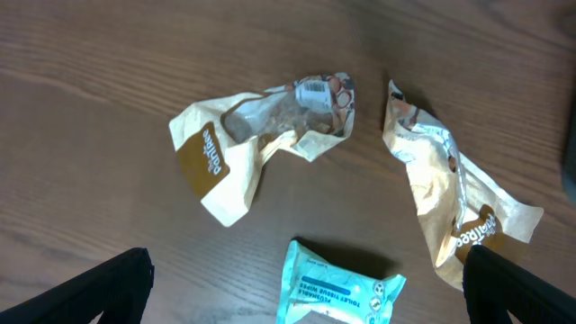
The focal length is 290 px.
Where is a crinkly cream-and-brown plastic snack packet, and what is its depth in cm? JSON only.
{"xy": [230, 130], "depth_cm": 31.4}
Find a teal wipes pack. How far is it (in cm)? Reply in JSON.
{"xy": [325, 289], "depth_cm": 28.6}
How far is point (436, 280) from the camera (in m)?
0.324
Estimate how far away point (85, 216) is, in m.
0.355
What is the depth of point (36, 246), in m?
0.354
